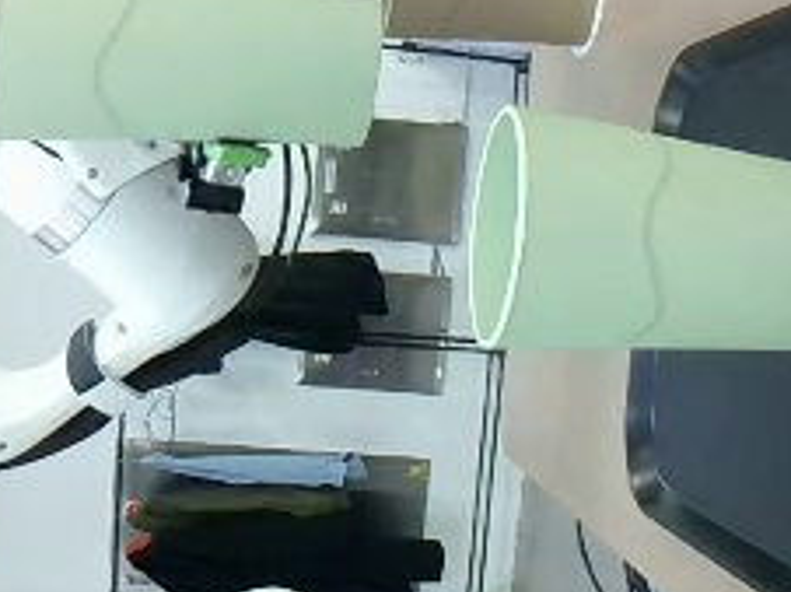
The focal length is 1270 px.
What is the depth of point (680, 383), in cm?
70.7
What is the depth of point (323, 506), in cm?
398.5
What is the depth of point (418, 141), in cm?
430.4
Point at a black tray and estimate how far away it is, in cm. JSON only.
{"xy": [789, 464], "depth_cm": 55.9}
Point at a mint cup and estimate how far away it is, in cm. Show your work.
Pixel: (617, 236)
Endpoints: (697, 347), (699, 143)
Size in pixels = sqrt((699 - 697)^2 + (347 - 143)^2) = 204 px
True size ≈ 7.2 cm
Distance = focal length * true size / size in pixels = 1270 * 7.2 / 204 = 44.8 cm
